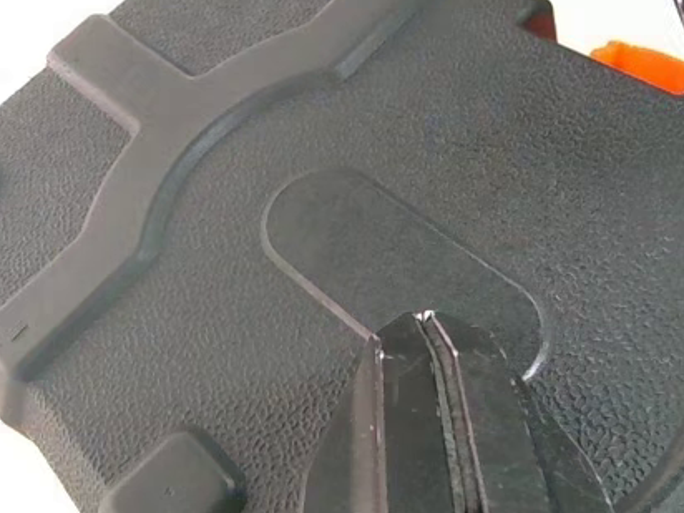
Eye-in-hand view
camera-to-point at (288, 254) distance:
13.0 cm
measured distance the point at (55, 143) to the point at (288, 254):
8.1 cm
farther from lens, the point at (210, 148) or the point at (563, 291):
the point at (210, 148)
